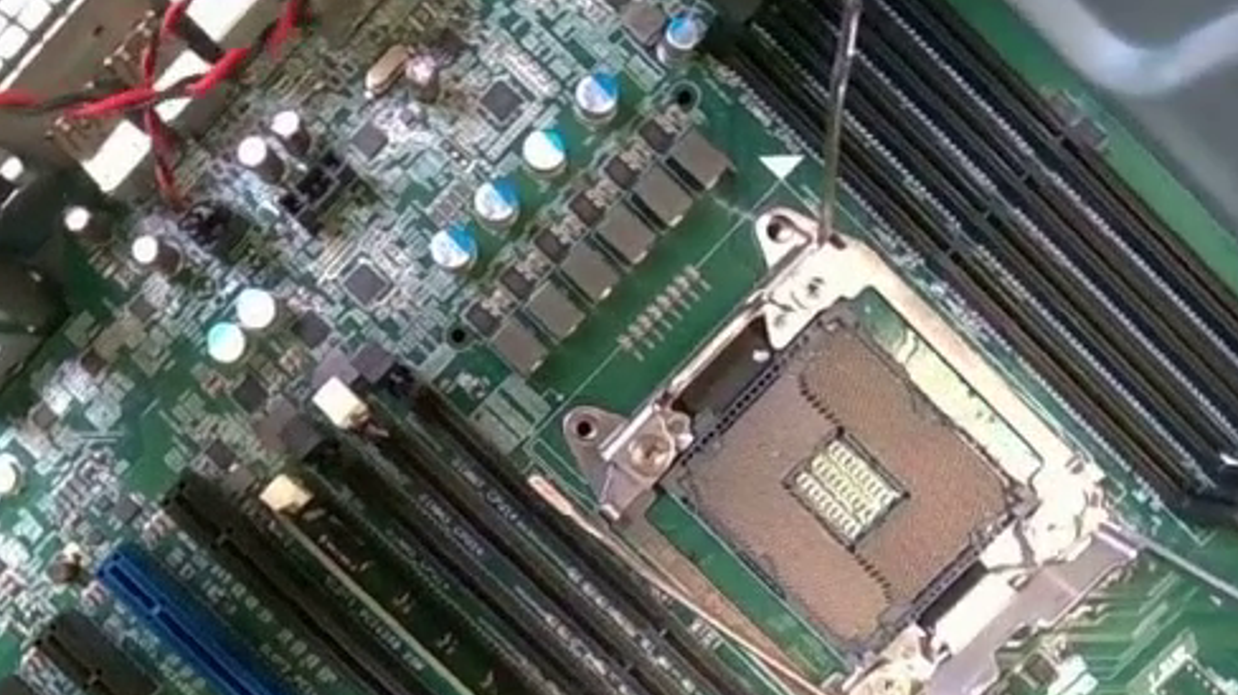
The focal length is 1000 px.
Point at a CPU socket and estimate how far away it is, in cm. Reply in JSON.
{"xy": [851, 488], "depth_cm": 20.7}
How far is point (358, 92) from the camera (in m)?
0.205
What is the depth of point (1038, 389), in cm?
20.5
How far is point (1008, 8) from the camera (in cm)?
19.8
